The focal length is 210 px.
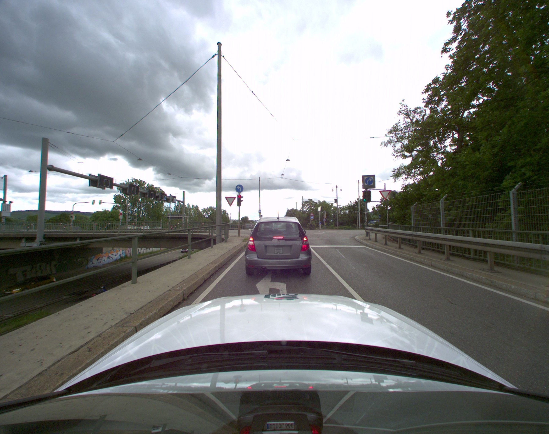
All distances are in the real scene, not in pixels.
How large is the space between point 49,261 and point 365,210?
57368 millimetres

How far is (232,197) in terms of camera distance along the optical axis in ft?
50.3

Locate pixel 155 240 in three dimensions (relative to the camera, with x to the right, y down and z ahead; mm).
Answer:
(-10988, 2182, 18321)

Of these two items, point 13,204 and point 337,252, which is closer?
point 337,252

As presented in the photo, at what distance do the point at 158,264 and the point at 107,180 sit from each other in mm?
21726

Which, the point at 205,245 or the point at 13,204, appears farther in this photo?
the point at 13,204

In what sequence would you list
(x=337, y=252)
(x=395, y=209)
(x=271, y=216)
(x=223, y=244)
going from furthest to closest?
(x=395, y=209)
(x=223, y=244)
(x=337, y=252)
(x=271, y=216)

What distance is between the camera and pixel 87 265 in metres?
36.3

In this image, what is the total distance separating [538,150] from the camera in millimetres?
7118

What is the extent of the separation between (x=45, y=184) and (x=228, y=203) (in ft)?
51.3

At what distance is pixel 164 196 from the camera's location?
33.8 metres

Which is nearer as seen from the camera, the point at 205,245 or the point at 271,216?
the point at 271,216

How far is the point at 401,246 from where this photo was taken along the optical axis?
944 centimetres

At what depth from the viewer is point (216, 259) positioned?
6688 millimetres

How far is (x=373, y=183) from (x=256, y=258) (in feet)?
42.8

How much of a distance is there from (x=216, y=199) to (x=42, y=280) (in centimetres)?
2919

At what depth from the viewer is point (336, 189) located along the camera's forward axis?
96.6 ft

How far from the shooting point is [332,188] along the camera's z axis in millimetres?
29458

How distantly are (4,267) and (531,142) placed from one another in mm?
47453

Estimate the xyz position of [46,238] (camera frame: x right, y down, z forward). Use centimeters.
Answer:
(-2010, 196, 1781)

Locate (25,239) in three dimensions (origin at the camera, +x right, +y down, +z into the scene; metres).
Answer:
(-21.41, 2.01, 17.39)

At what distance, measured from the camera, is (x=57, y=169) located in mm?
17737

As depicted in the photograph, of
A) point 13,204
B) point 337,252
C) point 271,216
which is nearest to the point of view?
point 271,216
